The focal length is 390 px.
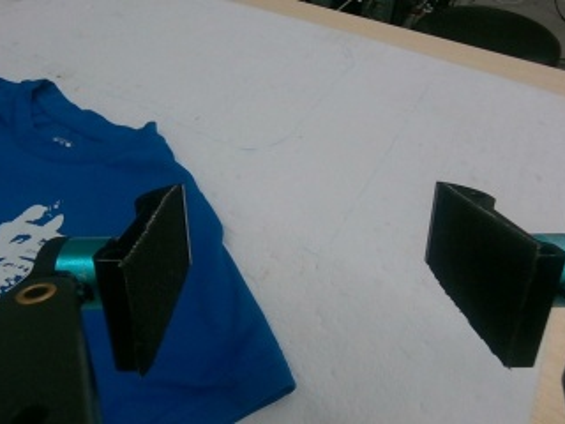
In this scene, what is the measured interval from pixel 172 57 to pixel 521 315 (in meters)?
0.374

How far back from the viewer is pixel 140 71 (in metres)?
0.355

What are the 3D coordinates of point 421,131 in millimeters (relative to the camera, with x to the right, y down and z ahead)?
(107, -62, 300)

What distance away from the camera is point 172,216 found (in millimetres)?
94

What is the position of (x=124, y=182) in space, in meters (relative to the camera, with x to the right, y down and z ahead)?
(-0.109, -0.020, 0.260)

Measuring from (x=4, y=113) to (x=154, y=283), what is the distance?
32.1 cm

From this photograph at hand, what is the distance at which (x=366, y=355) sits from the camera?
0.636 feet

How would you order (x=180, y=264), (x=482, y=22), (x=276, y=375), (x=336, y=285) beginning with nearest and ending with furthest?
(x=180, y=264) → (x=276, y=375) → (x=336, y=285) → (x=482, y=22)

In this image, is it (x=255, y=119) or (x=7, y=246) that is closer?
(x=7, y=246)

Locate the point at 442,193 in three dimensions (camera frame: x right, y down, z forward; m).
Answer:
(0.041, -0.005, 0.100)

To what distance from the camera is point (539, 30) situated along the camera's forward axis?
86.6 cm

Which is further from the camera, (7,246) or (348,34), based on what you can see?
(348,34)

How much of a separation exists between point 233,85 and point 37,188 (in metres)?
0.178

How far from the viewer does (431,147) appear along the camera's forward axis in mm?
289

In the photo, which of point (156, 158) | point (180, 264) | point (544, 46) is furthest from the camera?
point (544, 46)

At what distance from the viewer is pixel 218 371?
183 millimetres

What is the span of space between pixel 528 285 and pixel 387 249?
161 millimetres

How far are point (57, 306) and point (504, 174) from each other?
0.944 ft

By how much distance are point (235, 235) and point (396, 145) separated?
0.461ft

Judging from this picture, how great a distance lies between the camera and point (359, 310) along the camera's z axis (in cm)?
20.9

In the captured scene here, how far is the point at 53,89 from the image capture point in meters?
0.331

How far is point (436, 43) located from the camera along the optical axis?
38.6cm
